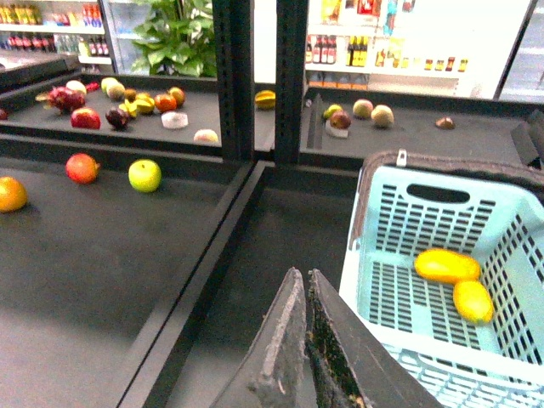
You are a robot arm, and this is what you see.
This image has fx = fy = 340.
[request] I'd like the distance from the camera to the lemon @ 472,300.
[reply] Approx. 22.0 in
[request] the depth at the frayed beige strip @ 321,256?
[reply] Not in the image
[request] Depth comparison between the basket @ 383,254 and the spot at pixel 513,303: which is farther?
[reply] The basket @ 383,254
[request] Work out how far the spot at pixel 360,111 is from the mango @ 447,264.
[reply] Approx. 37.3 in
